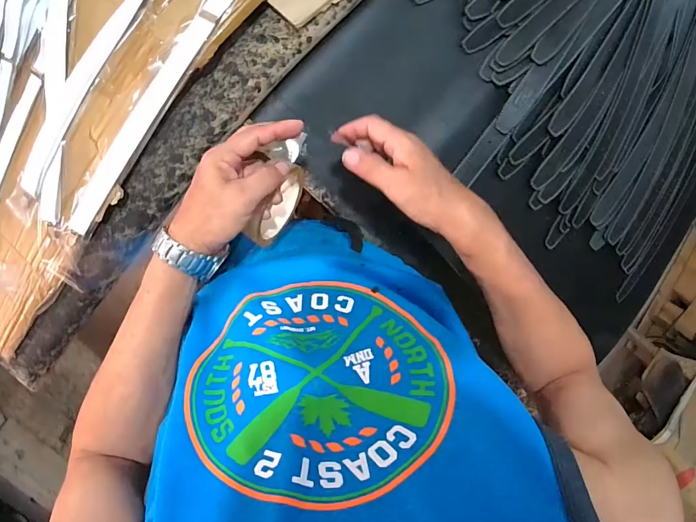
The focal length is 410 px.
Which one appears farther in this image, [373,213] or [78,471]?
[373,213]

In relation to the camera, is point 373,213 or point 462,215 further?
point 373,213

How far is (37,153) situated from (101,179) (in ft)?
0.355

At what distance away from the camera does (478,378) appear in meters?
0.264

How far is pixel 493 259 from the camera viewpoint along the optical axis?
0.343 meters

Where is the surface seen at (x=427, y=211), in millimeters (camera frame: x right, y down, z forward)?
(68, -41, 341)

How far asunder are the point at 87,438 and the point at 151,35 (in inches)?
17.15

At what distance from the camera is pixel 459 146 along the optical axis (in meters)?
0.530

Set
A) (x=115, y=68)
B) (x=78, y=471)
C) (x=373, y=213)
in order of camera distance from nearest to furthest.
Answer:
(x=78, y=471) < (x=115, y=68) < (x=373, y=213)

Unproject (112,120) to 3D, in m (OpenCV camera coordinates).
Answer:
(-0.275, -0.168, 0.405)

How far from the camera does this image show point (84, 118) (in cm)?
39.6

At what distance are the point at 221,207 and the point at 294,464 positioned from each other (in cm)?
20.5

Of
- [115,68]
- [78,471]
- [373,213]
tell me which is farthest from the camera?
[373,213]

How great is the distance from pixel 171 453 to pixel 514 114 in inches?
21.97

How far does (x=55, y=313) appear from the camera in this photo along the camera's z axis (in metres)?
0.490

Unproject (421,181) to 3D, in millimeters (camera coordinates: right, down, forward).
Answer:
(64, -65, 336)

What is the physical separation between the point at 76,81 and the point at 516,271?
0.525 meters

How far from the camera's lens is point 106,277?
50.5 centimetres

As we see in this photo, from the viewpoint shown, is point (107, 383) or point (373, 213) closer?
point (107, 383)

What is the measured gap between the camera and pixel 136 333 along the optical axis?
308 mm

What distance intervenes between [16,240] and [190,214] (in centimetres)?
35.3

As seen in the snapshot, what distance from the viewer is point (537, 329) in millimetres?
348

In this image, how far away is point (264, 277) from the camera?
1.173ft
